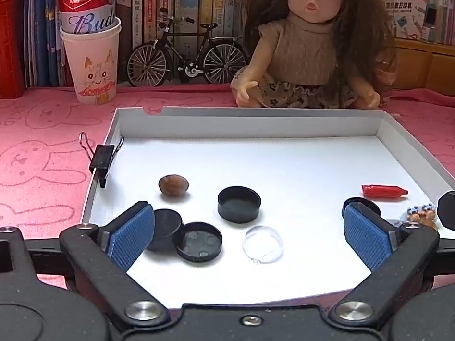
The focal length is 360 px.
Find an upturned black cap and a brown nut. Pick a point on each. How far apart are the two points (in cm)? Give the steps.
Upturned black cap: at (238, 203), depth ≈ 28.1 cm
Brown nut: at (173, 186), depth ≈ 28.0 cm
Gap across the image ≈ 5.4 cm
Depth gap = 28.1 - 28.0 = 0.1 cm
Distance = sqrt(gap across the image^2 + depth gap^2) = sqrt(5.4^2 + 0.1^2) = 5.4 cm
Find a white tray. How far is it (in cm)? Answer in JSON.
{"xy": [408, 144], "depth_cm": 35.9}
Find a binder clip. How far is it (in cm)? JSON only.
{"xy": [104, 156], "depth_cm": 26.9}
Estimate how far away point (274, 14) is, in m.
0.44
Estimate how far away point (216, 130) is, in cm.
37.7
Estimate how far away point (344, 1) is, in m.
0.40
